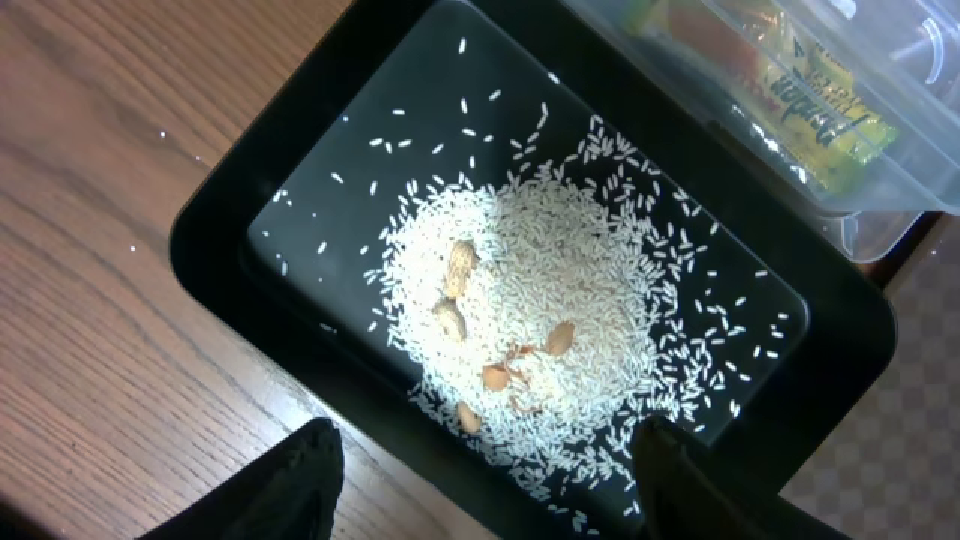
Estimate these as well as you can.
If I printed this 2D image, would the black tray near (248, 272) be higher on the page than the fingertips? Yes.
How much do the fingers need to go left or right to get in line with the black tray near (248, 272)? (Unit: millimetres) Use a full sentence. To line the gripper up with the black tray near (248, 272), it needs to move 113 millimetres to the left.
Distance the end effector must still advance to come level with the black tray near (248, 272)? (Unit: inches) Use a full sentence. The fingertips would come level with the black tray near (248, 272) after a forward move of 5.5 inches.
